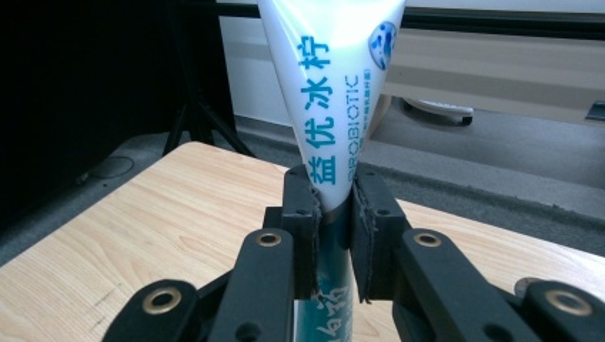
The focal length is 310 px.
Find the real distance, not the image one, between the white tube near (336, 91) and the spot at pixel (100, 69). (Unit: cm) -> 144.4cm
Can you estimate how far the spot at pixel (216, 255) is from the spot at pixel (492, 59)? (Unit: cm) -> 123.8cm
Tell me how far into the scene the spot at pixel (407, 237) sits, measured from the camera. (Unit: cm) -> 7.1cm
